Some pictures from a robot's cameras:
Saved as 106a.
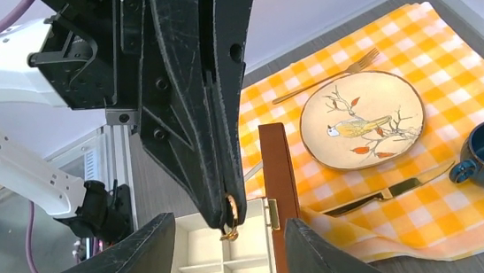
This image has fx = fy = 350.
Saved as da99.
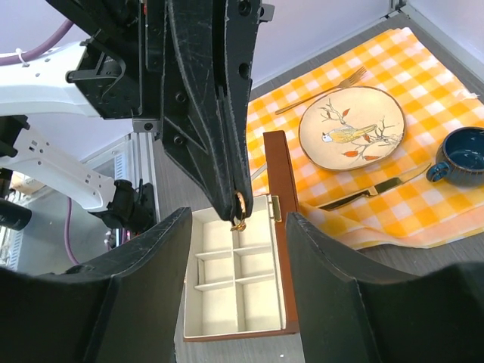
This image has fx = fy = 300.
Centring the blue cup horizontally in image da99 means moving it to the left.
